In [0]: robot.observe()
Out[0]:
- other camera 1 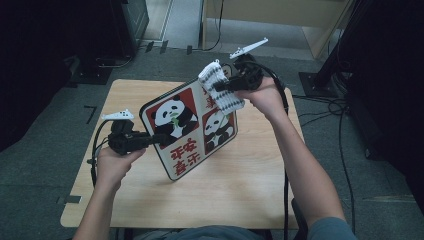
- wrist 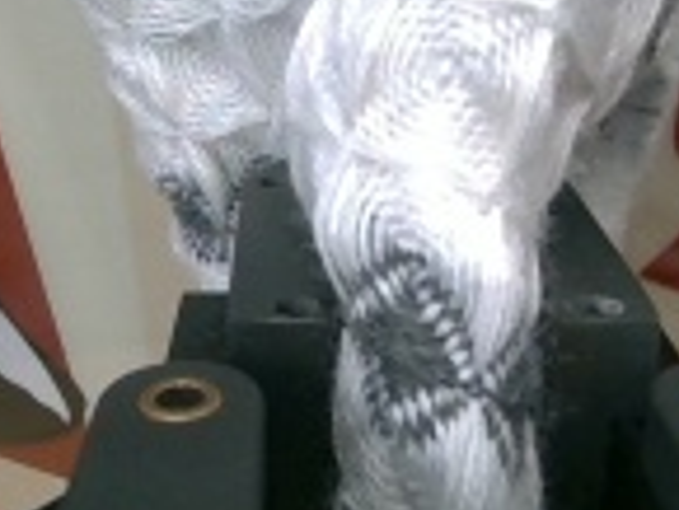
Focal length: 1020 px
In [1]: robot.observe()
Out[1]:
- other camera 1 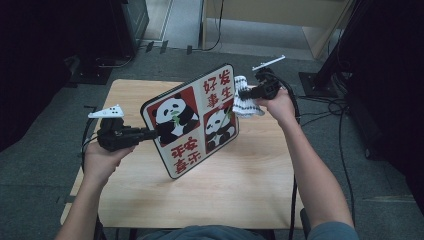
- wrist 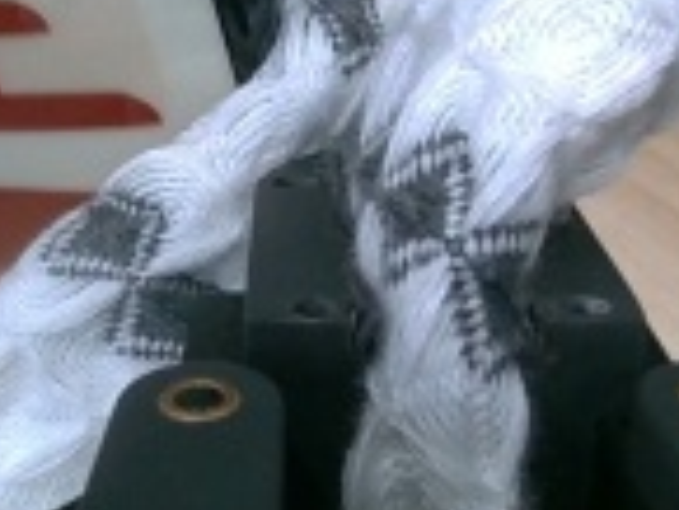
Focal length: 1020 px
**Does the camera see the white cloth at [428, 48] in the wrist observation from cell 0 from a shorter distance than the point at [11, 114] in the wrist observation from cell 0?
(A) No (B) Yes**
(B) Yes

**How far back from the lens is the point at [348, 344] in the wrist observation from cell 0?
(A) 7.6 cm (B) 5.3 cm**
(A) 7.6 cm

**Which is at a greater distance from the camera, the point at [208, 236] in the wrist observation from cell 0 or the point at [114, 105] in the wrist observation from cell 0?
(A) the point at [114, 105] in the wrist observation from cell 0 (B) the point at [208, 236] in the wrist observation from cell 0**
(A) the point at [114, 105] in the wrist observation from cell 0

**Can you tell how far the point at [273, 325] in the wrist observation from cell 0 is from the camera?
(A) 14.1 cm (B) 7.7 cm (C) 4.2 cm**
(B) 7.7 cm

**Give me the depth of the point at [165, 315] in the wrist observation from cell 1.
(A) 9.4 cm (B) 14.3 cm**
(A) 9.4 cm

